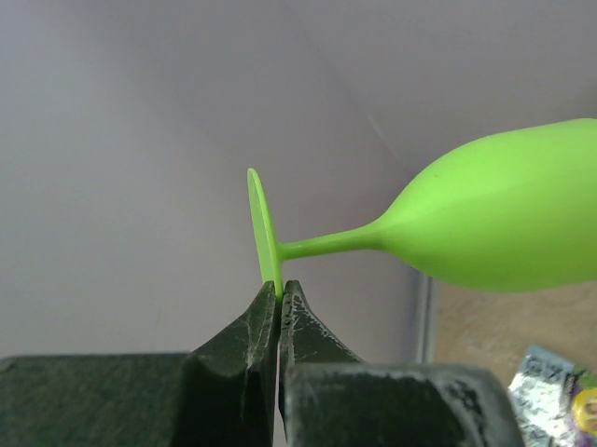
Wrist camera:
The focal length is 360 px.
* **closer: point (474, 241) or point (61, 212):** point (474, 241)
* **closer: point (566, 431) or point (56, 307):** point (56, 307)
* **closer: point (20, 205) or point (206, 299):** point (20, 205)
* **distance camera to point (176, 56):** 33cm
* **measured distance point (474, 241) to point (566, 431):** 45cm
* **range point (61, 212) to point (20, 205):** 2cm
